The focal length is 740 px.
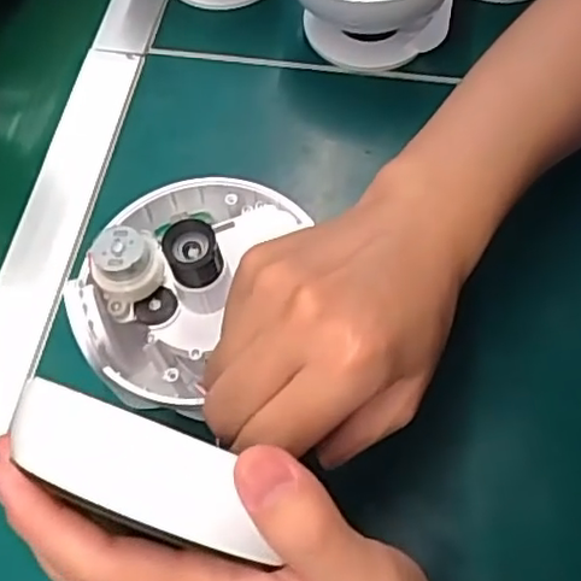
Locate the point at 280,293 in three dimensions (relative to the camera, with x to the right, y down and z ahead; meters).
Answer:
(-0.004, 0.001, 0.271)

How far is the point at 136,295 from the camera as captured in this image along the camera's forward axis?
0.35 m

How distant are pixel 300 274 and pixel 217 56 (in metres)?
0.28

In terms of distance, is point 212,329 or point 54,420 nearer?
point 54,420

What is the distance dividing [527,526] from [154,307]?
0.21 m

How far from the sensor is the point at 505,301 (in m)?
0.39

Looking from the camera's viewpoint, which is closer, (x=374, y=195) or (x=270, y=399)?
(x=270, y=399)

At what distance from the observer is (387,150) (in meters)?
0.47

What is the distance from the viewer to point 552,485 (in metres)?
0.38

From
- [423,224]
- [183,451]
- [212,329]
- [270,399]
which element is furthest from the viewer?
[212,329]

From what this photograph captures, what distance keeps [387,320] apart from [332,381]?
30 millimetres

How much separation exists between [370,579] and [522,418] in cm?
18.0

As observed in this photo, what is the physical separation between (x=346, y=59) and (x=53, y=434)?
1.110ft

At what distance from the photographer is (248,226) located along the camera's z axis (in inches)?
14.98

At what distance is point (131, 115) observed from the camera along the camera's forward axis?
0.50 meters

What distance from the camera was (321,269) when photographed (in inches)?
10.91

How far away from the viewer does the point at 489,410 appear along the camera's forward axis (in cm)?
38.4

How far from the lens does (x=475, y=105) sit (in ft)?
1.16

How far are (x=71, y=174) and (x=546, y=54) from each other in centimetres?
31.6

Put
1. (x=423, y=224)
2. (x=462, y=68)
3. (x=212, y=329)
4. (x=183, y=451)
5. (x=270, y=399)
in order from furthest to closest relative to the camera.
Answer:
(x=462, y=68) > (x=212, y=329) > (x=423, y=224) > (x=270, y=399) > (x=183, y=451)

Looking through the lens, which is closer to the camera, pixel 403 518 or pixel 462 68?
pixel 403 518

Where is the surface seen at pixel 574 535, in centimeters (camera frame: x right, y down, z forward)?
(14.1, 12.1, 36.9)

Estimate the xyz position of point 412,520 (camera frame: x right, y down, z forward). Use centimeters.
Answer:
(6.2, 11.5, 37.9)
